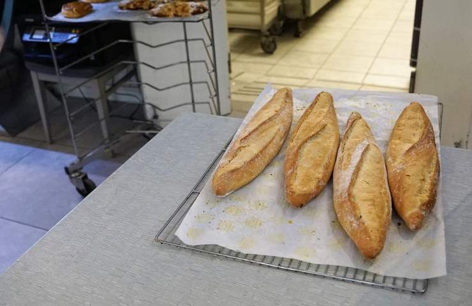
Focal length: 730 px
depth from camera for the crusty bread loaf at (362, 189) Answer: 1.16 m.
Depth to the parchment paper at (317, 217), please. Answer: 1.16 m.
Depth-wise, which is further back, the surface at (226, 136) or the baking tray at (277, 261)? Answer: The surface at (226, 136).
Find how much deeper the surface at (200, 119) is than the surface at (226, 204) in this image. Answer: 0.34 m.
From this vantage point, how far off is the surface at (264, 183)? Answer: 1.26 m.
